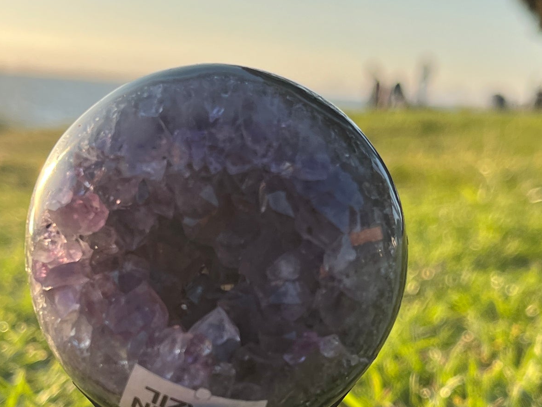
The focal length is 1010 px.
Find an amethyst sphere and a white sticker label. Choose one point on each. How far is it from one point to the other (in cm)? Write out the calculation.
Amethyst sphere: at (216, 249), depth ≈ 18.5 cm
White sticker label: at (186, 401), depth ≈ 19.0 cm
Difference across the image ≈ 2.9 cm
Depth difference = 19.0 - 18.5 = 0.5 cm
Straight-line distance = sqrt(difference across the image^2 + depth difference^2) = sqrt(2.9^2 + 0.5^2) = 2.9 cm
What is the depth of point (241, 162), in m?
0.187
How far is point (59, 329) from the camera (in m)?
0.197
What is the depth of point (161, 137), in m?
0.189
